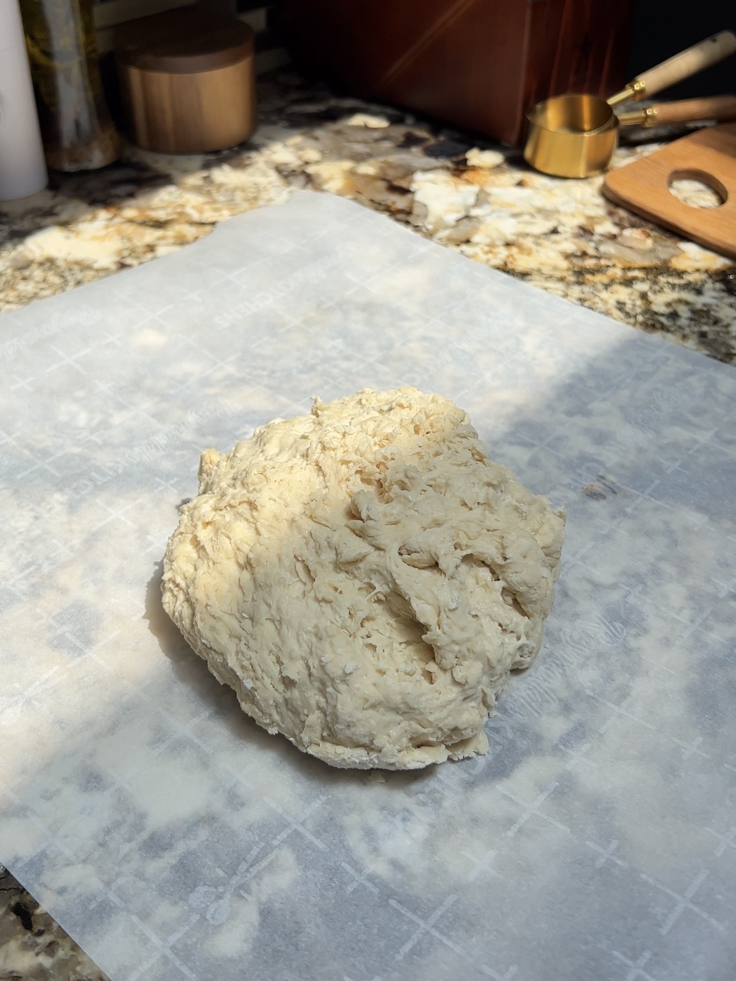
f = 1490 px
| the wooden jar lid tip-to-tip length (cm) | 10.6 |
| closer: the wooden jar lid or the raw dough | raw dough |
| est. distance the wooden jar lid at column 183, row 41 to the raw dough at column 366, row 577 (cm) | 56.9 |
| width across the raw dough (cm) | 18.3 |
